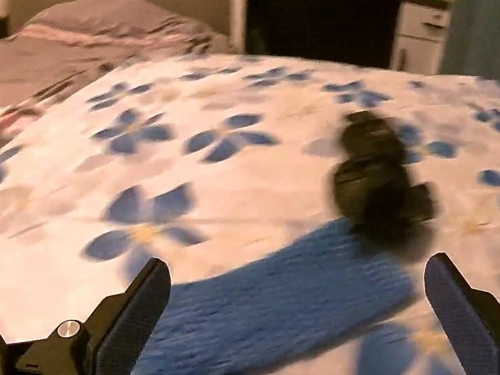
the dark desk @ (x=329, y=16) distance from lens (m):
1.413
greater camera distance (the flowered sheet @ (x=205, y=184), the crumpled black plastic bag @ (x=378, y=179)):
flowered sheet
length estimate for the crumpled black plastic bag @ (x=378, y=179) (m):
0.099
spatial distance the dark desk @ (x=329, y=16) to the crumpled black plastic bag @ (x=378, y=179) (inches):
55.7
